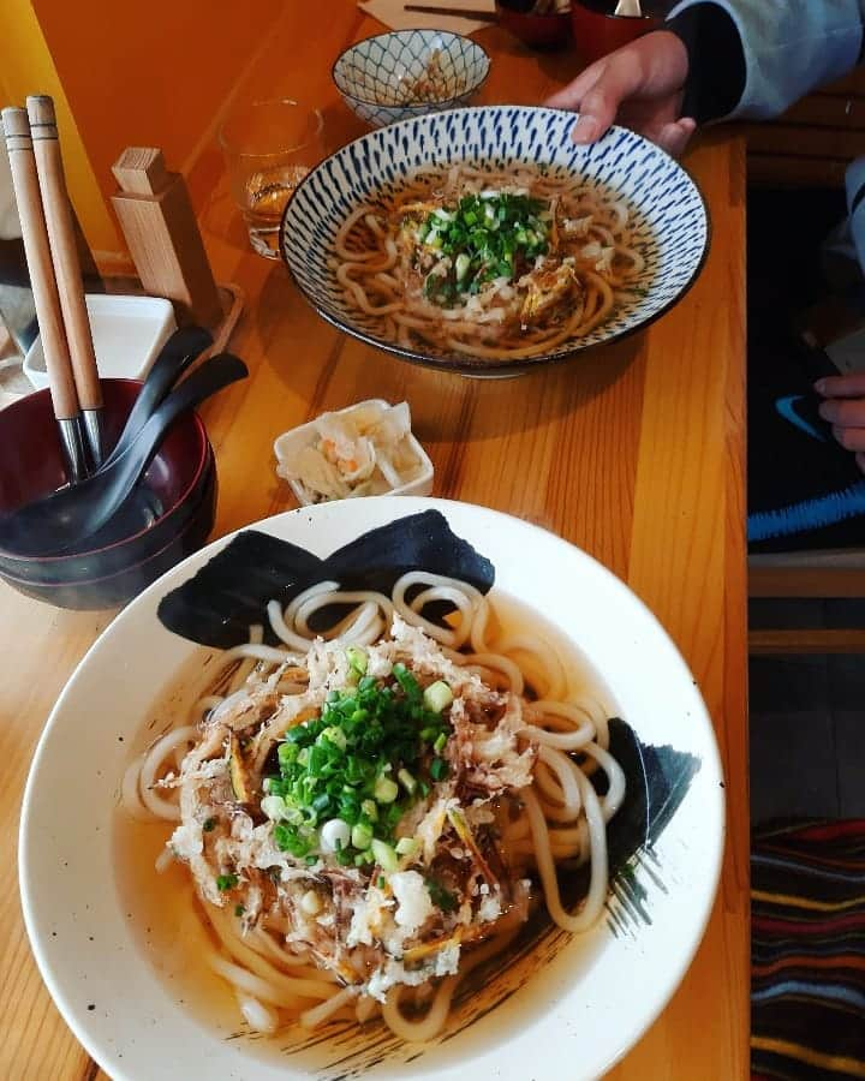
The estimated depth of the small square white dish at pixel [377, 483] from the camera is 22.3 inches.
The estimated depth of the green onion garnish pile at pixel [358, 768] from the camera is 17.0 inches.
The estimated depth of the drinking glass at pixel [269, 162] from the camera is 28.0 inches.
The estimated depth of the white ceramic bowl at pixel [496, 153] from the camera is 28.0 inches.
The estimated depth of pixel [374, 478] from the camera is 22.3 inches.
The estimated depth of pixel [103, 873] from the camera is 17.2 inches.
